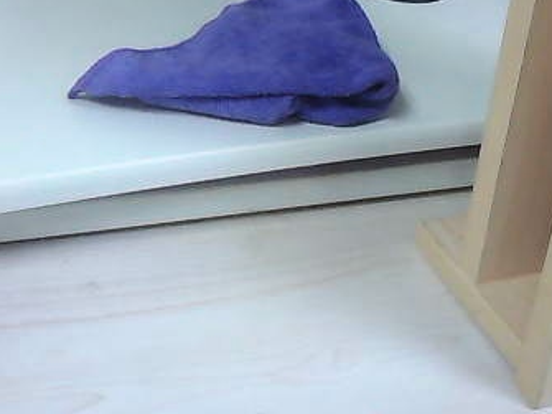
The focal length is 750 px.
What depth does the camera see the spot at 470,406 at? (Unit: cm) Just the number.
31.5
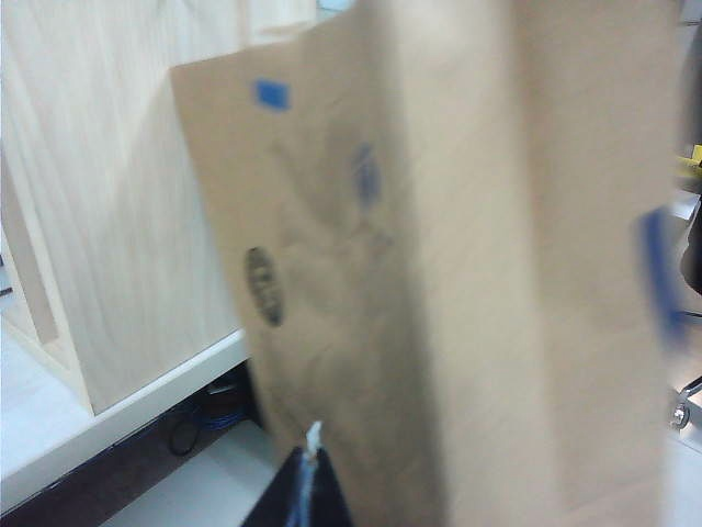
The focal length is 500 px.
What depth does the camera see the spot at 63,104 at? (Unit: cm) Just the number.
22.3
